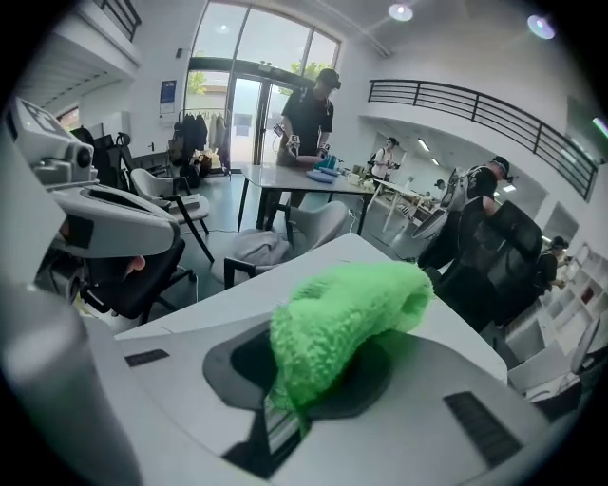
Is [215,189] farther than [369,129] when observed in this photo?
No

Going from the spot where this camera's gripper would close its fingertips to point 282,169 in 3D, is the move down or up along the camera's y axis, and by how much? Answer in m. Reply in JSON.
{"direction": "up", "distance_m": 0.695}

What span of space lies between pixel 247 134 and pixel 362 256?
13.019 ft

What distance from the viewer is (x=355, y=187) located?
1.193 metres

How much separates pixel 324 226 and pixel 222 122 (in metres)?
3.190

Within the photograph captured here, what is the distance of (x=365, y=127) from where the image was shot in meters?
3.742

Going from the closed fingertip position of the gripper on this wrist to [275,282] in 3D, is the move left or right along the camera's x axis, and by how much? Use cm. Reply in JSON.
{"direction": "left", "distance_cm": 4.3}

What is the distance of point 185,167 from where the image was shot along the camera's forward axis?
85.36 inches

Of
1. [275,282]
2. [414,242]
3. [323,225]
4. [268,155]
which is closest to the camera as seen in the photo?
[275,282]

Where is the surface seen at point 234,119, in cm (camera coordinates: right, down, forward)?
(-158.2, -282.3, 252.3)

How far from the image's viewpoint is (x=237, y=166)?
10.712 feet

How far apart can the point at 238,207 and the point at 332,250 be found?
2.065 m

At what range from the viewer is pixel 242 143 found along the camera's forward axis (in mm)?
2988

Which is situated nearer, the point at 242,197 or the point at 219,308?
the point at 219,308

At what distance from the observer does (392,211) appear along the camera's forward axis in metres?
2.055

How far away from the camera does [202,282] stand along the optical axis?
1.000 metres

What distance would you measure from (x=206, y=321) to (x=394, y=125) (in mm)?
5516

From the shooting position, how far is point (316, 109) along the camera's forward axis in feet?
3.392

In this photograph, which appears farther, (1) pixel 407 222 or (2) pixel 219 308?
(1) pixel 407 222

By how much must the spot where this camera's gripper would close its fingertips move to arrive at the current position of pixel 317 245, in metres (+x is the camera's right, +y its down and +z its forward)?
(0.054, -0.040, 0.347)

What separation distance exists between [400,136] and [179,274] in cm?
636.4

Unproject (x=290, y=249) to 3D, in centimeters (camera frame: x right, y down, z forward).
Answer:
(-6.9, 4.2, 78.1)

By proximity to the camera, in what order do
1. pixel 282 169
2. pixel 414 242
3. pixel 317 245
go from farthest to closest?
1. pixel 414 242
2. pixel 282 169
3. pixel 317 245

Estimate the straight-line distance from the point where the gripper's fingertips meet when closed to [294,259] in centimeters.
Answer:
20.7

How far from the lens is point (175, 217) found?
2.705ft

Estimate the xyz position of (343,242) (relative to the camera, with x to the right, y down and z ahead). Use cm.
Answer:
(11.6, 0.3, 40.1)

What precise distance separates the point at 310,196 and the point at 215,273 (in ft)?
9.068
